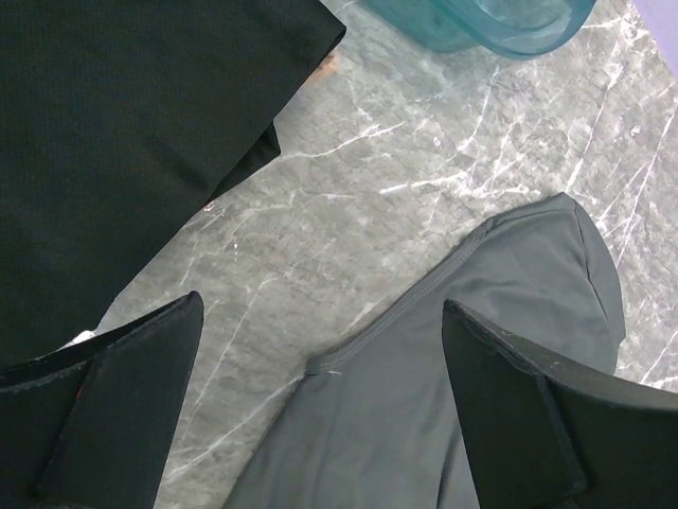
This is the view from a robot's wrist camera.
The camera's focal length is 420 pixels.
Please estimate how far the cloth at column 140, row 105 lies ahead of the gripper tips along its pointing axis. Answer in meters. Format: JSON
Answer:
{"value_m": 0.064}
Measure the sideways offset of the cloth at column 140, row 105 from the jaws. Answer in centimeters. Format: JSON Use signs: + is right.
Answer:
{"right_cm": -7.1}
